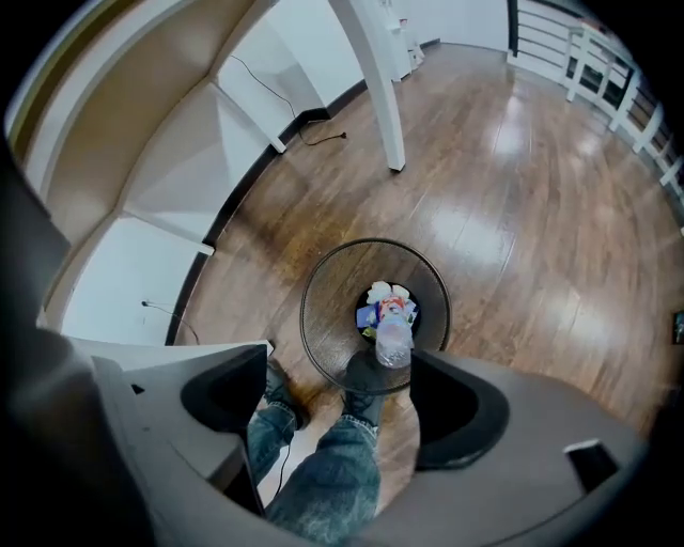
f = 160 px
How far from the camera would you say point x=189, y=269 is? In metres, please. approximately 0.971 metres
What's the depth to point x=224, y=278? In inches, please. approximately 34.0 inches
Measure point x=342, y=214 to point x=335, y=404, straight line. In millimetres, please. approximately 691 millimetres
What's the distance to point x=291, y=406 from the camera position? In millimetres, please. approximately 441 millimetres
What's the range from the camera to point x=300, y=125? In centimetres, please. approximately 96.3 centimetres
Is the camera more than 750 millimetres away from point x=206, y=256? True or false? true
